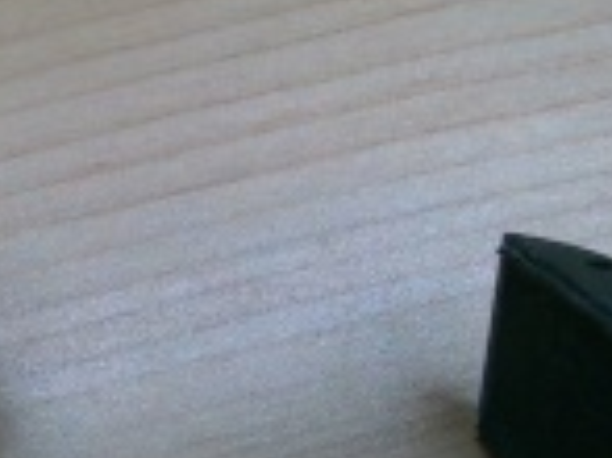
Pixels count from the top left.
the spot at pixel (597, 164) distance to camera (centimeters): 13.8
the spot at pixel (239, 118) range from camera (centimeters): 13.2
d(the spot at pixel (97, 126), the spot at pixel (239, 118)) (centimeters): 2.1
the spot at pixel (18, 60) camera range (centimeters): 13.1
